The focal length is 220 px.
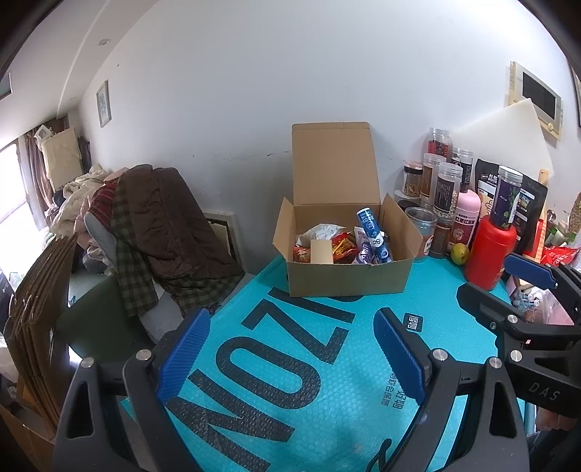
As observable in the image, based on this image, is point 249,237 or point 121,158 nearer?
point 249,237

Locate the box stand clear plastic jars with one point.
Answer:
(449, 185)

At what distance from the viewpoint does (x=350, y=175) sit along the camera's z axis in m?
0.546

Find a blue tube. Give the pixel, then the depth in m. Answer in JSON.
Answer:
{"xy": [374, 236], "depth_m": 0.396}

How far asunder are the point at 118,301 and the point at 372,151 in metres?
1.089

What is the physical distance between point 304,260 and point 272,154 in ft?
1.512

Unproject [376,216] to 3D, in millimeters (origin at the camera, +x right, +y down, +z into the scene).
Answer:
(228, -78, 551)

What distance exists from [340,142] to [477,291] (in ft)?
1.823

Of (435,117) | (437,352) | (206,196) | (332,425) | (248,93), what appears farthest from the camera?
(206,196)

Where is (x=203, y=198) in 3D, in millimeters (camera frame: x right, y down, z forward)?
(-428, -236, 1026)

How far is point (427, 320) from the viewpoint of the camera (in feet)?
1.091

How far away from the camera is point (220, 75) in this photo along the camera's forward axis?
635mm

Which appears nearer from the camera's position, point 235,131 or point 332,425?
point 332,425

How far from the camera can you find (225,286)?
85.4cm

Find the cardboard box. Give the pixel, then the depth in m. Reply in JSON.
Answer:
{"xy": [345, 280], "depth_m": 0.376}

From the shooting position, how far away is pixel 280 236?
1.315ft

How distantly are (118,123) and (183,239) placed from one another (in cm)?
120.9

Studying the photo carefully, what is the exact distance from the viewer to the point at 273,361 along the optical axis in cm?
30.6

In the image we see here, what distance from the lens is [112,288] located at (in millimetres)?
699

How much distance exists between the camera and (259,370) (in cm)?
29.4
